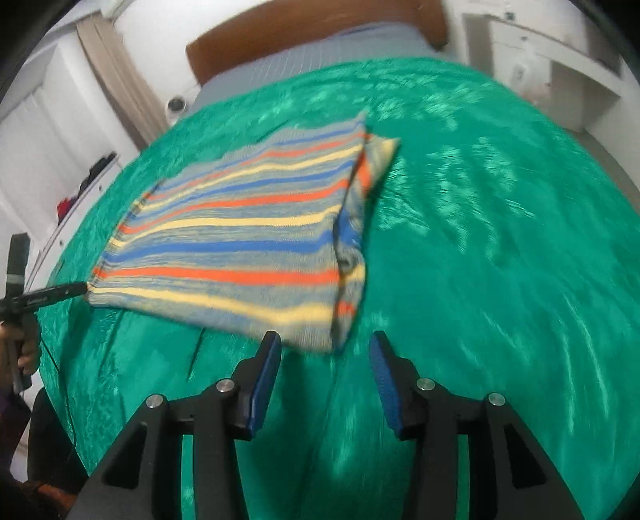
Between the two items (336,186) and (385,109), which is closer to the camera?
(336,186)

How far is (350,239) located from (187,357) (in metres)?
0.13

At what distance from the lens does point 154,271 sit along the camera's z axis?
193mm

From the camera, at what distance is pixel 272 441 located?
100mm

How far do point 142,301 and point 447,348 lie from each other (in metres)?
0.23

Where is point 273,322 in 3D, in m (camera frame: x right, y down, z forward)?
(-0.029, 0.027, 0.135)

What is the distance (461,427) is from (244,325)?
0.12 meters

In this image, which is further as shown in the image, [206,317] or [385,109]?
[385,109]

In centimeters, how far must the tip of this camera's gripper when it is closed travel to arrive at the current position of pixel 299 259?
5.7

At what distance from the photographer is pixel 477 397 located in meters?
0.09

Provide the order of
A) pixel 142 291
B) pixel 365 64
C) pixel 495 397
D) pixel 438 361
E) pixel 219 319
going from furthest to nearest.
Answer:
pixel 365 64
pixel 142 291
pixel 219 319
pixel 438 361
pixel 495 397

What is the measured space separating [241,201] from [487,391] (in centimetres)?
23.6

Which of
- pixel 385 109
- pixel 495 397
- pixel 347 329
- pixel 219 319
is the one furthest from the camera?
pixel 385 109

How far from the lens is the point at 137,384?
0.431 ft

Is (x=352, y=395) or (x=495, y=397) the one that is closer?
(x=495, y=397)

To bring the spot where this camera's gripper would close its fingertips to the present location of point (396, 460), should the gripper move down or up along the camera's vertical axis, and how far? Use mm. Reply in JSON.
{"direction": "down", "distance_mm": 45}

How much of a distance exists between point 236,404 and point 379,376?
0.06m

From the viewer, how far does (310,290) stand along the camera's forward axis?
14.1 cm

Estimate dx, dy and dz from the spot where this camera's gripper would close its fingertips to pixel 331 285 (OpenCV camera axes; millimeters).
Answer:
(2, -30, 9)

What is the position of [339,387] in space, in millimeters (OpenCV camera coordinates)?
(7, 54, 110)

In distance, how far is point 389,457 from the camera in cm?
8.4

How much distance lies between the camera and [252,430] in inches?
2.39

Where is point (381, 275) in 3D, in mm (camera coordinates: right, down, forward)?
(33, 0, 141)

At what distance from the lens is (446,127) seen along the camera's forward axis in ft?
0.70

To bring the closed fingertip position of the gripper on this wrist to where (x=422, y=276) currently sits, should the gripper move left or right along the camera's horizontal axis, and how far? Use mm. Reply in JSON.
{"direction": "right", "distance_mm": 55}

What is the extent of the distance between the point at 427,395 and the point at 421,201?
0.464ft

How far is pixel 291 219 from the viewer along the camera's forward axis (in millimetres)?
180
